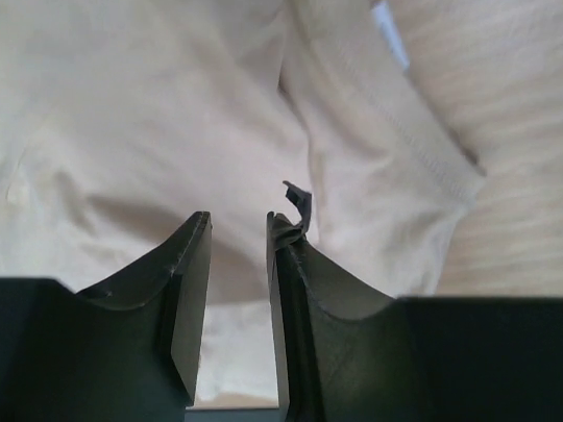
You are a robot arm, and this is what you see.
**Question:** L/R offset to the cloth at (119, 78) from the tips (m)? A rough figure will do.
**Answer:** 0.06 m left

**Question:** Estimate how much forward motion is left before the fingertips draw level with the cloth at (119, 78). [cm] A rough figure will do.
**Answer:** 8 cm

